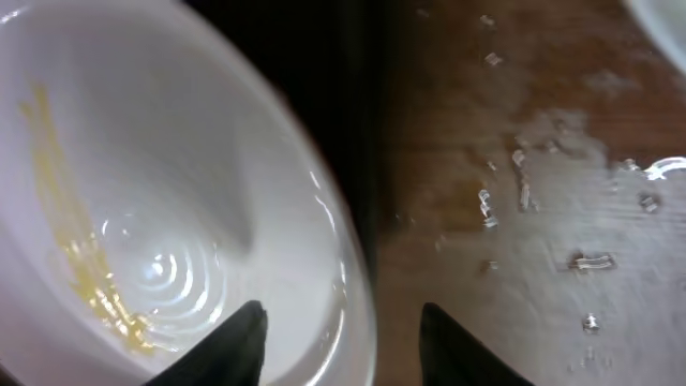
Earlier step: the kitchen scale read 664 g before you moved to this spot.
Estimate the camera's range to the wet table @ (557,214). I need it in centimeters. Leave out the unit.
9.4
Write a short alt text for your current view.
A close-up of a yellow-streaked white bowl or cup beside a wet brown surface.
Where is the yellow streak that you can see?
It is on the inside of the white bowl or cup.
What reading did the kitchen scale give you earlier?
664 g
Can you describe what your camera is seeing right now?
I see a white bowl or cup with a yellowish streak running down its inside, beside a brown surface with clear droplets on it, with two dark gripper tips at the bottom edge.
